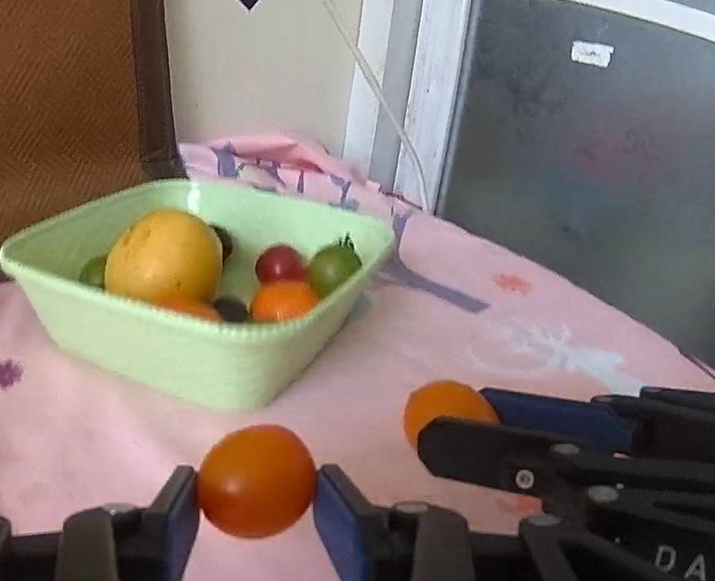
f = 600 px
[request] Pixel (351, 294) or pixel (163, 9): which one is farther away from the camera?
[reply] pixel (163, 9)
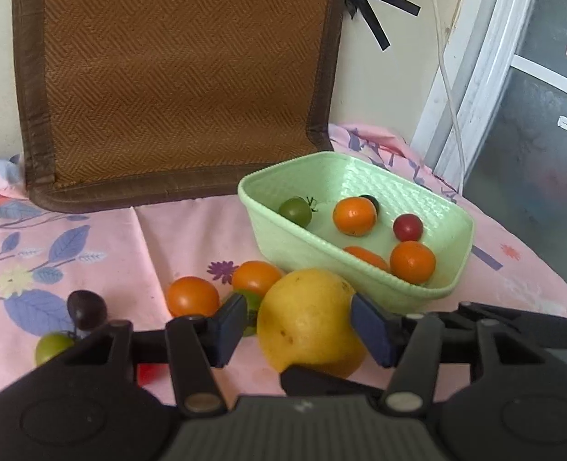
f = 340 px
[request] Pixel (408, 115) or pixel (316, 250): which one is farther away from the camera?
[reply] pixel (408, 115)
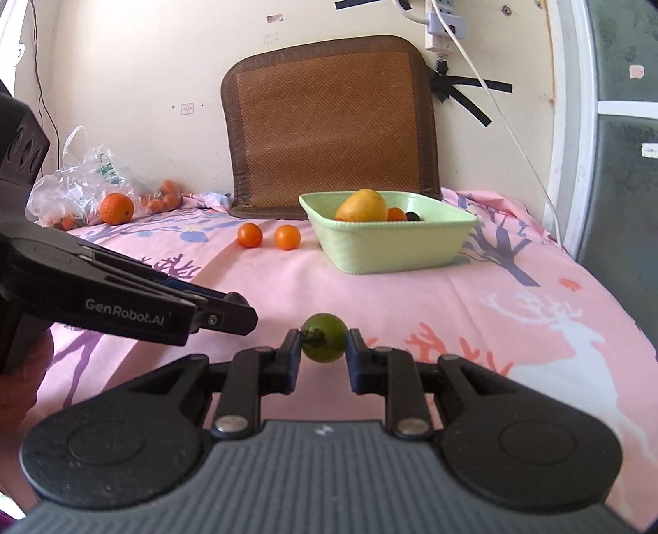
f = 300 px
[request] Pixel (414, 380) or pixel (204, 476): which one is farther away from the camera?
[reply] pixel (414, 380)
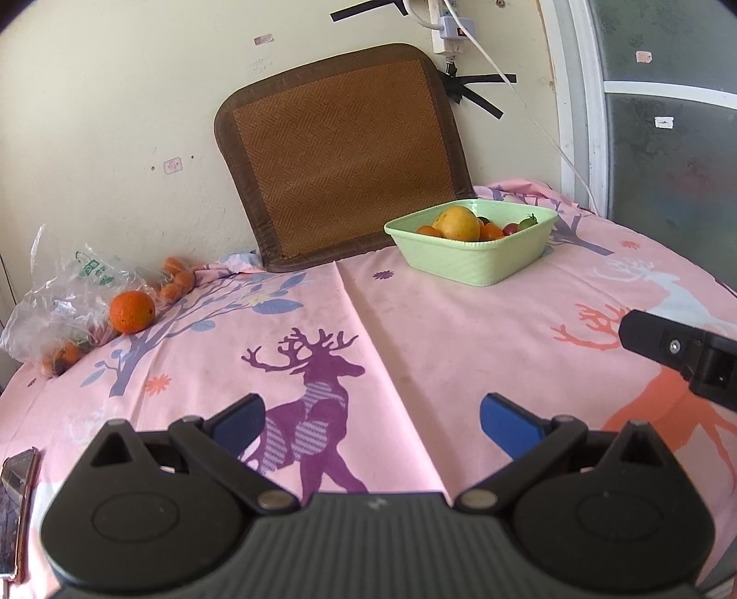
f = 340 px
[request] Pixel (551, 498) or pixel (369, 387): which one is farther away from the camera?
[reply] pixel (369, 387)
